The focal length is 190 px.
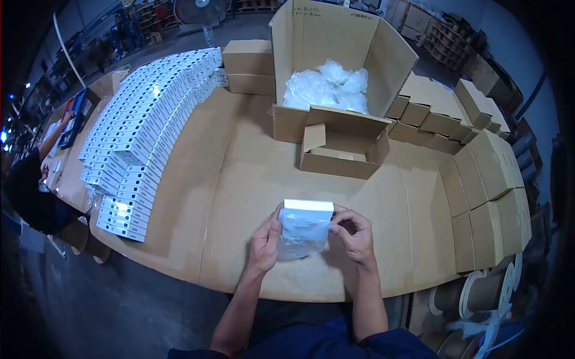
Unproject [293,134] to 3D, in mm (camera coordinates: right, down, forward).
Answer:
(30, -126, 505)

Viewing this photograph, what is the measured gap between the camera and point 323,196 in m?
0.499

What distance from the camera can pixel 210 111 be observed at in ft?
2.083

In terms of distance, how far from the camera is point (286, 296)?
38.9 centimetres

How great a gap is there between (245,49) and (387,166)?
625mm

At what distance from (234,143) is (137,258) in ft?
1.646

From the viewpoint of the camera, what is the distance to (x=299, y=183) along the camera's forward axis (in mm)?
513

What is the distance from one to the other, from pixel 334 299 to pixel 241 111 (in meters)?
0.671

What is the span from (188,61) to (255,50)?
26.3cm

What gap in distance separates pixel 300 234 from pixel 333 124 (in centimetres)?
39.3

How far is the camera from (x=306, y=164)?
1.635 ft

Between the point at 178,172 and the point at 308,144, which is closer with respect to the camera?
the point at 308,144

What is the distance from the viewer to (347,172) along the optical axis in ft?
1.537

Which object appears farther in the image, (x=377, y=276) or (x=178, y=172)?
(x=178, y=172)

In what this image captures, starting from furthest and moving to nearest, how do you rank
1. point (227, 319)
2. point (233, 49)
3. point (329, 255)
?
1. point (233, 49)
2. point (329, 255)
3. point (227, 319)

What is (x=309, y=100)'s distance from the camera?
505mm

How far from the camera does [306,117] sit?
1.477ft

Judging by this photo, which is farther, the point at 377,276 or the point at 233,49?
the point at 233,49

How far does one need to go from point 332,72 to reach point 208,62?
0.457m

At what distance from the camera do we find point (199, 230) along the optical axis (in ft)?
1.492

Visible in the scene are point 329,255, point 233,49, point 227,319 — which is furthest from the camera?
point 233,49

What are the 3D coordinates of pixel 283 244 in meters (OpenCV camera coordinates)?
(0.000, 0.126, 0.345)

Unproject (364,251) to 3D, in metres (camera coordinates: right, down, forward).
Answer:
(0.152, 0.134, 0.304)
